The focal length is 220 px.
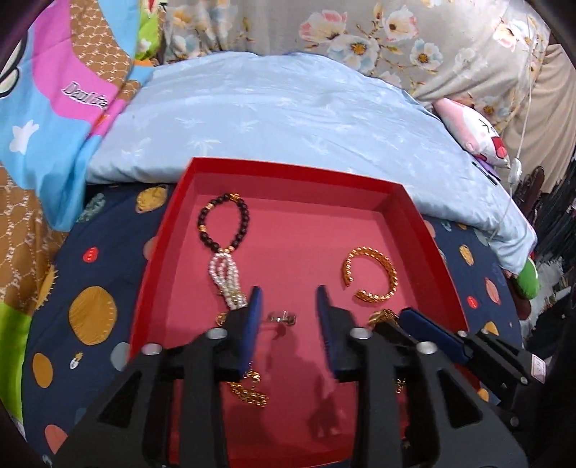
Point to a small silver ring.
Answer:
[283,319]

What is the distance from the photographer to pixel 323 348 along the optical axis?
0.502 feet

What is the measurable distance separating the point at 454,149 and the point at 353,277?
2.340 ft

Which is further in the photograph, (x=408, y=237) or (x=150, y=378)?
(x=408, y=237)

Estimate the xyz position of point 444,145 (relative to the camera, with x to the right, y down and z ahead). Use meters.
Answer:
(0.499, -0.283, 0.537)

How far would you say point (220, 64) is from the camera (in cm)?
54.1

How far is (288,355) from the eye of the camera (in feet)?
0.478

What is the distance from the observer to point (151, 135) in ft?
0.746

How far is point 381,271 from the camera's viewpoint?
0.209m

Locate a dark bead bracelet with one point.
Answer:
[223,223]

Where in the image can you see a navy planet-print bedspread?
(90, 288)

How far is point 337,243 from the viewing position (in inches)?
8.73

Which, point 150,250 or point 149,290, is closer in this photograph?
point 149,290

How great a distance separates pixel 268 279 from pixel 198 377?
0.129 metres

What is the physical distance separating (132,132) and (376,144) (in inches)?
15.05

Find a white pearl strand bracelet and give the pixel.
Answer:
[225, 277]

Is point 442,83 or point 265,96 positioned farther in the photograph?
point 442,83

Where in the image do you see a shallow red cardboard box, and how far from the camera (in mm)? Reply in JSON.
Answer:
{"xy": [410, 209], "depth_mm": 218}

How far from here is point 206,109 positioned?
0.957 ft

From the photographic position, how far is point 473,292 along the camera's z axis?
21.8cm

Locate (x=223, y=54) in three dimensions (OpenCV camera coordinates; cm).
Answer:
(-24.7, -68.0, 60.7)

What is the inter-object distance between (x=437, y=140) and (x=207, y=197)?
0.700 m
